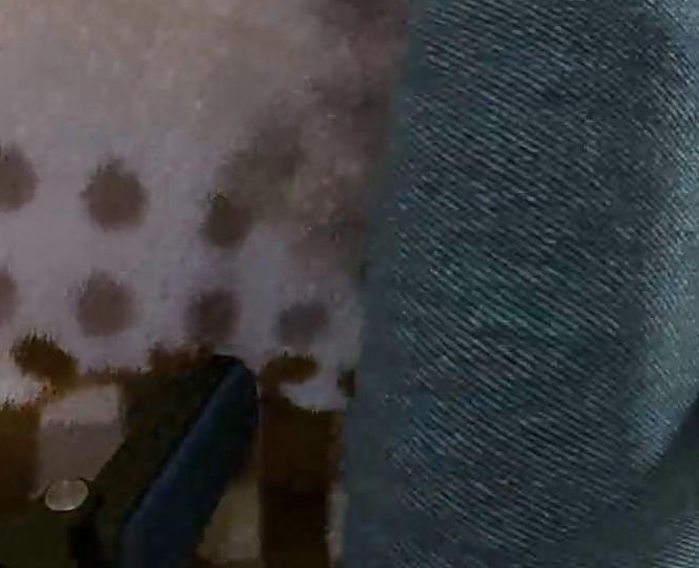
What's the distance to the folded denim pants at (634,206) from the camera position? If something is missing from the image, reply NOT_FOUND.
Somewhere near 9.7 cm.
